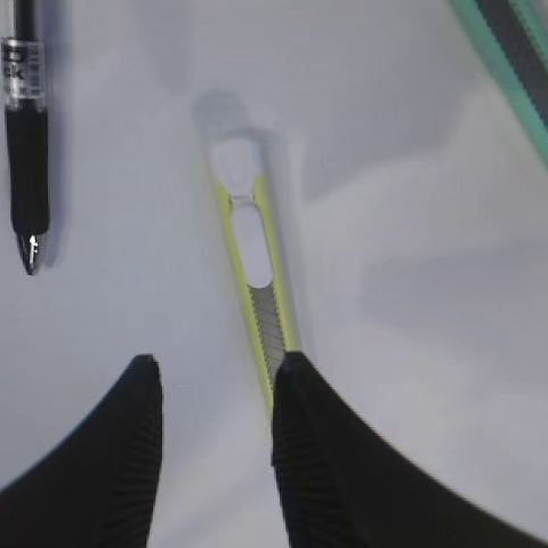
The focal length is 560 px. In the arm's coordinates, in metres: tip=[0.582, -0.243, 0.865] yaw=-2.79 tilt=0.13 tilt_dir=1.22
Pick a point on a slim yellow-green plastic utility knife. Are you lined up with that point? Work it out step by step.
Slim yellow-green plastic utility knife: pixel (255, 274)
Where the gripper would land: (227, 244)
Error right in the picture ~ 0.009 m
Error up in the picture ~ -0.010 m
Picture right, in the arm's axes = (cos(yaw), sin(yaw)) = (cos(-2.79), sin(-2.79)) = (-0.939, -0.344)
Picture up, in the arm's axes = (-sin(yaw), cos(yaw)) = (0.344, -0.939)
Move = error right * picture right + error up * picture up = 0.009 * (-0.939, -0.344) + (-0.010) * (0.344, -0.939) = (-0.012, 0.006) m
New position = tip + move = (0.582, -0.243) + (-0.012, 0.006) = (0.570, -0.237) m
Length of the move = sqrt((-0.012)**2 + 0.006**2) = 0.013 m
Lined up (within 0.02 m)? 0.013 < 0.02, so yes
